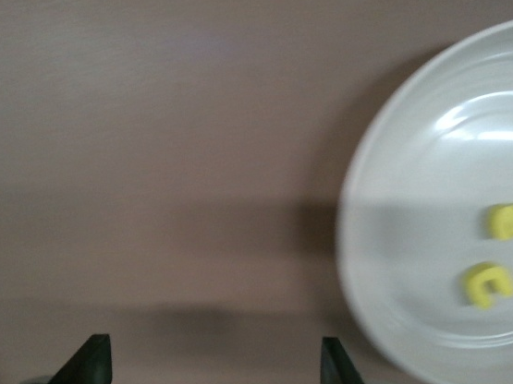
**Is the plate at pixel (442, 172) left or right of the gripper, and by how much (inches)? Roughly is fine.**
Right 5 in

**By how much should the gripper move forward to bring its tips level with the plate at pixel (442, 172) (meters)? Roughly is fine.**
0.04 m

